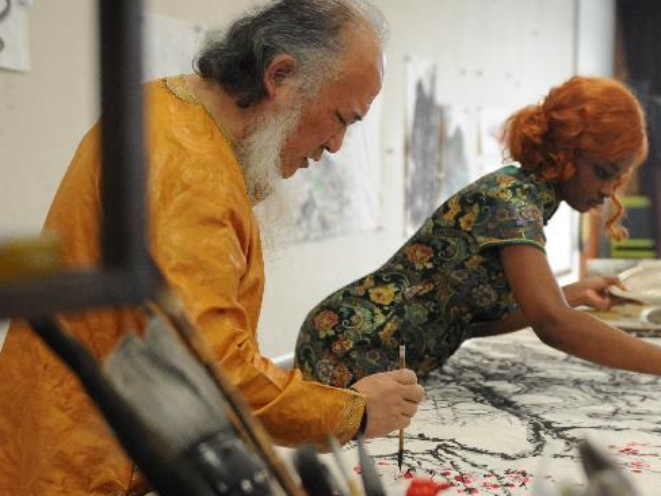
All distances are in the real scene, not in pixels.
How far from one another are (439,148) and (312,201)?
1.65 meters

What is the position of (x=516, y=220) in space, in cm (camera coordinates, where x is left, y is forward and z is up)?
(-40, 218, 6)

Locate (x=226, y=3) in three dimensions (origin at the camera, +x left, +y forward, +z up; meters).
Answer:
(0.44, 4.39, 1.04)

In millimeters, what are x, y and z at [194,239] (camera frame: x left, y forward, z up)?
(186, 1403, 12)

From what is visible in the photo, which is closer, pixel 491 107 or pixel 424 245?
pixel 424 245

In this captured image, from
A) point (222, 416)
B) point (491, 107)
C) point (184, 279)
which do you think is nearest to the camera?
point (222, 416)

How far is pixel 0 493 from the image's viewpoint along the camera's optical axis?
1.59 meters

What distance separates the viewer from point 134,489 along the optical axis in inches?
58.2

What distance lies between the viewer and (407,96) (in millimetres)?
5871

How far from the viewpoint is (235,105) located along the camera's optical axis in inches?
65.7

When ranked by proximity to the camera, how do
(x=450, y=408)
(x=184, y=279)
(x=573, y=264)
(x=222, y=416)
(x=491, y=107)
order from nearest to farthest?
(x=222, y=416), (x=184, y=279), (x=450, y=408), (x=491, y=107), (x=573, y=264)

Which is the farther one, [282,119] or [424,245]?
[424,245]

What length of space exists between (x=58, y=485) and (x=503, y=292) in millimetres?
1162

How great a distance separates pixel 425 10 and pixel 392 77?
701 mm

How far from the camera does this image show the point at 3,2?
3178 mm

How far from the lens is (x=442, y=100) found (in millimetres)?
6388

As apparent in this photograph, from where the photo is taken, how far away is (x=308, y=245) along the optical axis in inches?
199

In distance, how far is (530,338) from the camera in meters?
2.83

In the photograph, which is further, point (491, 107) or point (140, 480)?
point (491, 107)

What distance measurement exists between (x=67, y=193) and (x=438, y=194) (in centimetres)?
508

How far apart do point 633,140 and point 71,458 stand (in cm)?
144

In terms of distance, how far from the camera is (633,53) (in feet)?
35.0

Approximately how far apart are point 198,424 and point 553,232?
8832mm
